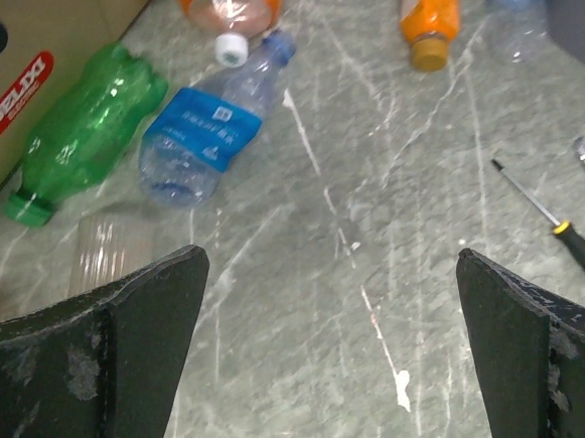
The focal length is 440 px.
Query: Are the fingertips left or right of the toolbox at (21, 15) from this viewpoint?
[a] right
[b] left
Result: a
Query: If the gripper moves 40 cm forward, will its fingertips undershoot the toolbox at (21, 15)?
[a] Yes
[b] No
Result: b
